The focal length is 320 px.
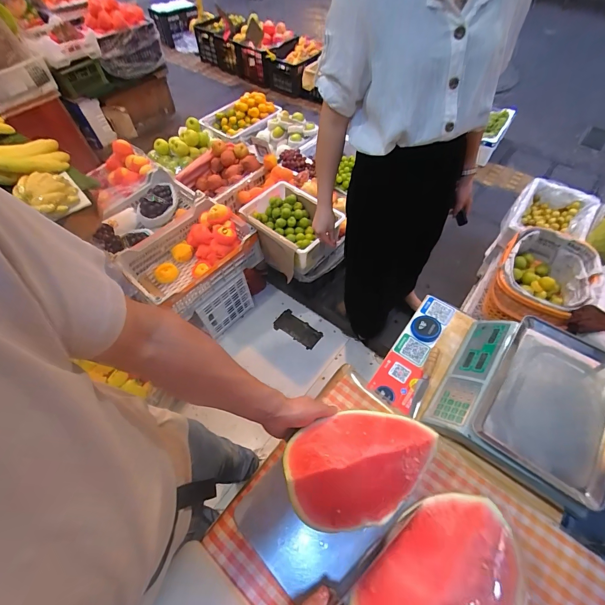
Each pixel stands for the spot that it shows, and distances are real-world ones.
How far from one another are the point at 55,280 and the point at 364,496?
1.597 ft

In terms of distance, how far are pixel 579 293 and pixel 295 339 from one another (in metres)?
1.148

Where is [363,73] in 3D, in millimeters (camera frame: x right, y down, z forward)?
(126, -476, 660)

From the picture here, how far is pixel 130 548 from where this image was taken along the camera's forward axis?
1.083 ft

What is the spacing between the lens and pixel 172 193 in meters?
1.652

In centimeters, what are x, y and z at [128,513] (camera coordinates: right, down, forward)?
(-18.4, 22.2, 33.4)

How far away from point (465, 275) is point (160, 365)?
1.640m

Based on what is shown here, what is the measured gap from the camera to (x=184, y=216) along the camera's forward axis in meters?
1.502

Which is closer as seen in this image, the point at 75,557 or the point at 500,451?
the point at 75,557

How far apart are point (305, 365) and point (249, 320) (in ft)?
1.306

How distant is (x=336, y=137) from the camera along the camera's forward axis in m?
0.790

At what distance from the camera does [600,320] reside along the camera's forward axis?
91.7cm

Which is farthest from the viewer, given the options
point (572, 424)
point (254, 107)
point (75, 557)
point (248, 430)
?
point (254, 107)

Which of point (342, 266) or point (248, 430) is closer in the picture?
point (248, 430)

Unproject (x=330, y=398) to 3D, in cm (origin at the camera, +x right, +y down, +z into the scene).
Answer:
(5.6, 19.4, 64.0)

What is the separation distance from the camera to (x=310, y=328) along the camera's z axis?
1.672 meters

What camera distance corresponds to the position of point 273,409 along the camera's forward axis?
0.489 m

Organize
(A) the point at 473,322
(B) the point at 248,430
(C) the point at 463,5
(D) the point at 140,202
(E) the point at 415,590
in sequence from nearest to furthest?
(E) the point at 415,590 < (C) the point at 463,5 < (A) the point at 473,322 < (B) the point at 248,430 < (D) the point at 140,202

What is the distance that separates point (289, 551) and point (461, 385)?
50.3cm

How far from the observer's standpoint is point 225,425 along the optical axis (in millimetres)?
1414

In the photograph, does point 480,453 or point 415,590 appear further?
point 480,453

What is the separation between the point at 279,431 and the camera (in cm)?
52.3

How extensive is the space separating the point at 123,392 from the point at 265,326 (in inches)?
49.55
